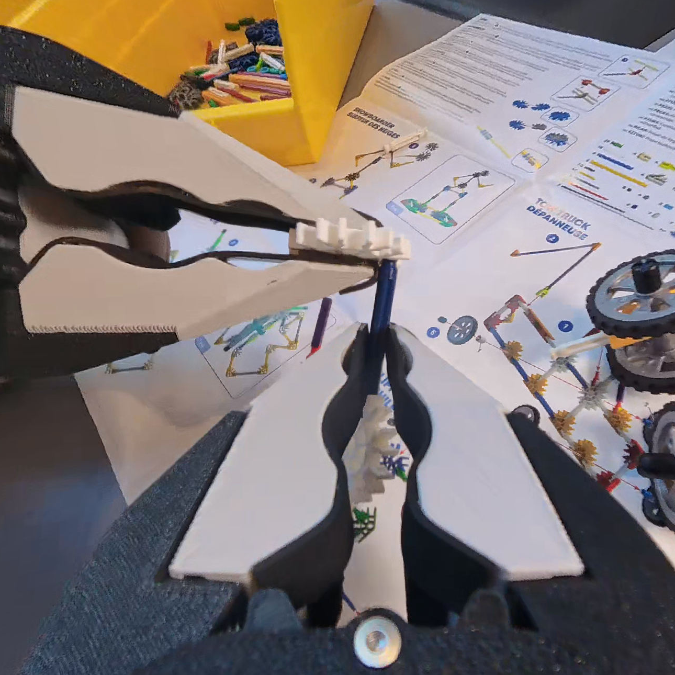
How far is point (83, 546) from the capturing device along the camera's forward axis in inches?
8.10

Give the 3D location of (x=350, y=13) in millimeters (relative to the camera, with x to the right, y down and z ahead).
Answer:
(15, -271, 379)

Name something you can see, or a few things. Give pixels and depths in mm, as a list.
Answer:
- thin dark-blue rod [383,296]: 137 mm

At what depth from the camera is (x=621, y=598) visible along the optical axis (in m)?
0.053

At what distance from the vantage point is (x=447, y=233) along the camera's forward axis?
253 mm

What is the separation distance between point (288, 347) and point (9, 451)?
0.167 m

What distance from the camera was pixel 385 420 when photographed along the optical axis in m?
0.138

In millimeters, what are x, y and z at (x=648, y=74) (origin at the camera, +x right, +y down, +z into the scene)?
(213, -178, 280)

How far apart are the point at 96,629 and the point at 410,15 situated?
0.520 m

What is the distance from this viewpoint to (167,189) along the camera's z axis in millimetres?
130

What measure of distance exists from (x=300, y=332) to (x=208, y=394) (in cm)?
6.0

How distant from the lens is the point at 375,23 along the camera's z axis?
43.9cm

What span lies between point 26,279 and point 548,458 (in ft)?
0.466

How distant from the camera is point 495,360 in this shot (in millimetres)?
197

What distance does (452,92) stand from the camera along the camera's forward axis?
1.088 feet
